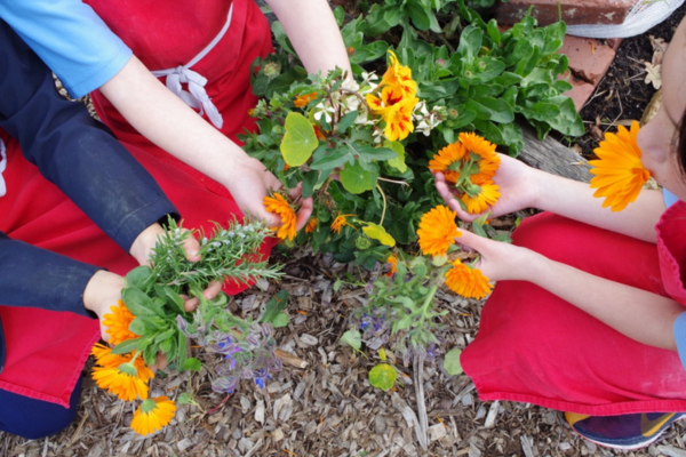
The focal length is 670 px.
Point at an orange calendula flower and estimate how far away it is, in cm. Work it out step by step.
Position in the image: (619, 168)
Opposite edges: (614, 210), (623, 127)
Span in pixels = √((623 − 614)² + (210 − 127)²) = 83 px
Physical span ≈ 8.5 cm
Depth = focal length × physical span / span in pixels = 670 × 8.5 / 83 = 68.6 cm
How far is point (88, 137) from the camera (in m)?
0.864
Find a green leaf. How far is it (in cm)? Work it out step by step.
Position in the image: (297, 139)
Opposite edges: (297, 166), (298, 113)
Span in pixels = √((298 − 297)² + (166 − 113)²) = 53 px
Physical span ≈ 5.0 cm
Depth = focal length × physical span / span in pixels = 670 × 5.0 / 53 = 63.2 cm
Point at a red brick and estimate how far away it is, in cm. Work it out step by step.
Position in the image: (585, 65)
Opposite edges: (579, 110), (589, 38)
Span in pixels = √((589 − 579)² + (110 − 38)²) = 73 px
Physical span ≈ 12.5 cm
Depth = focal length × physical span / span in pixels = 670 × 12.5 / 73 = 114.7 cm
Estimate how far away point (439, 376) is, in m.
1.074
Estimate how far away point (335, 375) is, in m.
1.069
